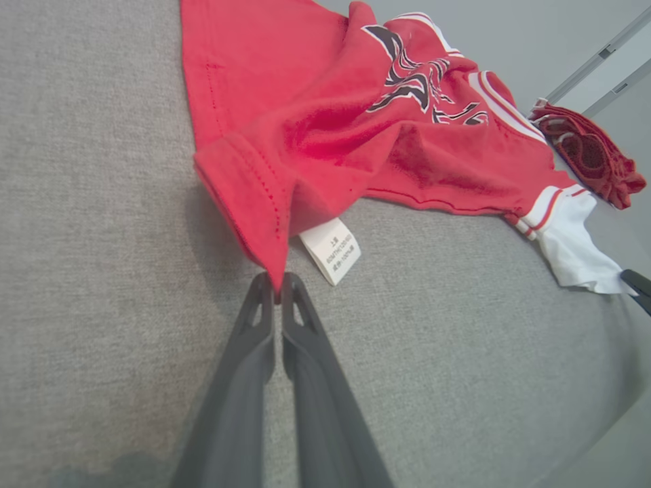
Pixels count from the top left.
Input: I need to know: is the care label located at (332, 249) nearer the camera than the spot at pixel (649, 97) is? Reply YES or NO.
Output: YES
Input: What's the camera depth reading for the spot at pixel (593, 333), in m? Leave out the unit.
Output: 0.260
Input: Need depth of the spot at pixel (204, 90) from the camera. (in m) Leave out the unit.
Output: 0.153
Input: Looking at this photo, what's the depth of the spot at pixel (481, 150), in m? Leave out the unit.
Output: 0.271
Input: Please report how much more distance separates the camera from the spot at pixel (517, 49) than from the spot at pixel (285, 21). (in m) Leave out the unit.
Output: 0.679
Input: Report the depth value at the spot at pixel (93, 38). (in m) Leave out the unit.
Output: 0.138
